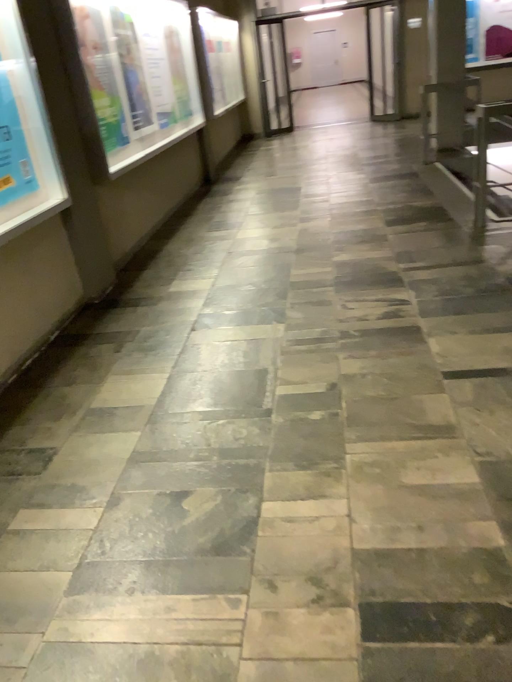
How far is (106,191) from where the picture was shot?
14.6 ft

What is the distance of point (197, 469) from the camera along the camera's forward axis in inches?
86.8

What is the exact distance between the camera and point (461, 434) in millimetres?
2182

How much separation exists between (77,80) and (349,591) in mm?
3569

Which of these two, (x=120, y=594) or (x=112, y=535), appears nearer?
(x=120, y=594)

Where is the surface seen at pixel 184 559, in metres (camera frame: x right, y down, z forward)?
(-0.22, 0.72, 1.79)

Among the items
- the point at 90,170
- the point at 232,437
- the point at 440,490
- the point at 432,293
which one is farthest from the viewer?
the point at 90,170

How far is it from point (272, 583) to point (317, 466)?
55 centimetres

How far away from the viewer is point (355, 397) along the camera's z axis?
2525mm

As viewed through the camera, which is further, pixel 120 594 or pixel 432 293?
pixel 432 293

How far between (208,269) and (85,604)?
3.06 meters

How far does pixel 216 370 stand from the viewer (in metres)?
2.92

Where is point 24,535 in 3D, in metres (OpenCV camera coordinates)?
(-0.81, 0.71, 1.99)

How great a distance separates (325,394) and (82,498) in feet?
3.69

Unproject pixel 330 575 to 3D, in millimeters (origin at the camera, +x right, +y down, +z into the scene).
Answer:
(223, 712, 1660)

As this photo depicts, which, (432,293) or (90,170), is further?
(90,170)

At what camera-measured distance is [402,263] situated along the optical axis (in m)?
3.98

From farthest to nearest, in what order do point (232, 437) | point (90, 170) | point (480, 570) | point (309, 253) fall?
1. point (309, 253)
2. point (90, 170)
3. point (232, 437)
4. point (480, 570)

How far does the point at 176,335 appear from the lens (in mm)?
3381

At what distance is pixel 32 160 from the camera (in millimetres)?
3299

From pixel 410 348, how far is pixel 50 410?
1.81 meters

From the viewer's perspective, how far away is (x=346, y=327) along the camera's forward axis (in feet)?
10.4

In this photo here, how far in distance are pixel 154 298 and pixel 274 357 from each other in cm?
138
